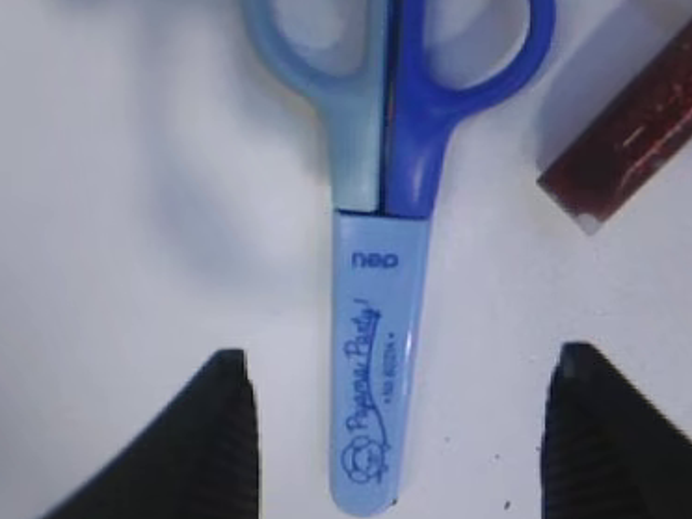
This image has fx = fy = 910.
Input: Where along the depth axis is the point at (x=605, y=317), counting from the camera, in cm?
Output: About 17.8 cm.
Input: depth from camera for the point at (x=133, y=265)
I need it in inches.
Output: 7.4 in.
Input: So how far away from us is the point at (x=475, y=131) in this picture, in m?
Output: Its depth is about 0.166 m.
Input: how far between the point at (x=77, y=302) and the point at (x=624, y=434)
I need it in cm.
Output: It comes to 13.0 cm.
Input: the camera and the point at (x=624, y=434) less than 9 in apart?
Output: yes
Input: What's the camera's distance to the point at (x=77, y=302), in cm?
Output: Looks like 19.2 cm.
